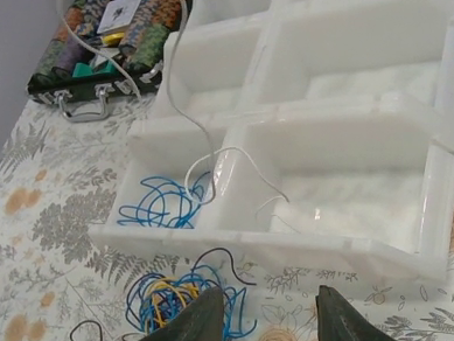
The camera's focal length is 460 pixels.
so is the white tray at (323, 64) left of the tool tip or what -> No.
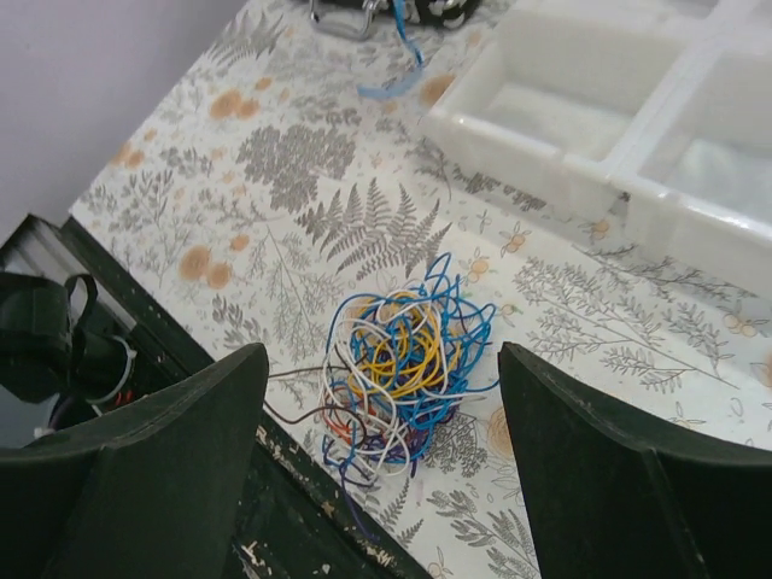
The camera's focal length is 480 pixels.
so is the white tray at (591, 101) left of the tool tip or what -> No.
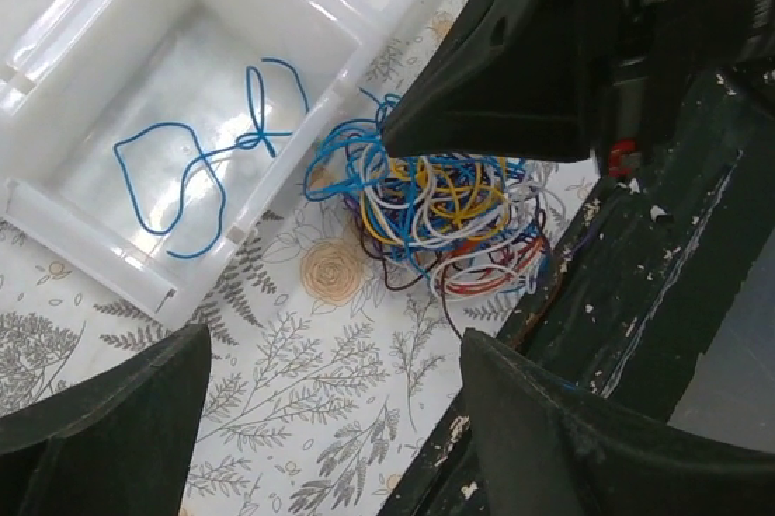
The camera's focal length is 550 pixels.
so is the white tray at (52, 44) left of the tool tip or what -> Yes.
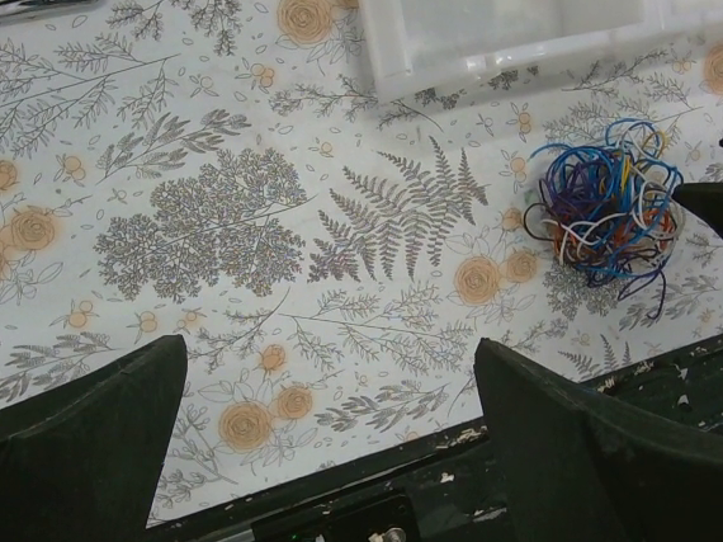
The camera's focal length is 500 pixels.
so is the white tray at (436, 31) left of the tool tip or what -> No.
